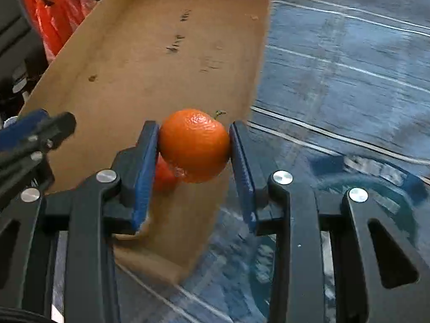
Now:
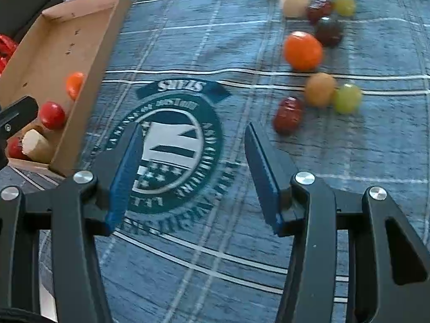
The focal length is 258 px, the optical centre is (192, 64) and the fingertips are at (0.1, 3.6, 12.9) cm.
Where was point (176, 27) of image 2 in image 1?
[355, 68]
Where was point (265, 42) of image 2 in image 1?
out of view
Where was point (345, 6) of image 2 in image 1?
out of view
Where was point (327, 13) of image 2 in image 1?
out of view
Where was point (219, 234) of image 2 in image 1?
out of view
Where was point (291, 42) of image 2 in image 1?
out of view
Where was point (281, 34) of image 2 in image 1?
out of view
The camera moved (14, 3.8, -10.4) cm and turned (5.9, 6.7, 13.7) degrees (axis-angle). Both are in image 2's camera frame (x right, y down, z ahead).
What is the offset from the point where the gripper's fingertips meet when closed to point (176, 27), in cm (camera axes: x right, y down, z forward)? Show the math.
Match in image 1: (355, 68)
Lens distortion: too large to triangulate
Depth ≈ 31.5 cm
Right of the camera = (x − centre x) × depth ÷ focal length = (176 − 192) × 31.5 ÷ 258 = -2.0 cm
Down from the camera = (y − centre y) × depth ÷ focal length = (27 − 64) × 31.5 ÷ 258 = -4.5 cm
From the fingertips = (right, down, depth) − fingertips = (-2.0, -4.5, 31.5) − (0.1, 3.6, 12.9) = (-2.1, -8.1, 18.6) cm
Between the fingers? no
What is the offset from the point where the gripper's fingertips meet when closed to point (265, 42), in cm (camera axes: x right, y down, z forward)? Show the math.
Match in image 1: out of view, so can't triangulate
Depth ≈ 24.4 cm
Right of the camera ≈ 7.2 cm
Down from the camera ≈ -2.2 cm
From the fingertips = (right, down, depth) − fingertips = (7.2, -2.2, 24.4) − (0.1, 3.6, 12.9) = (7.1, -5.8, 11.5) cm
Between the fingers? no
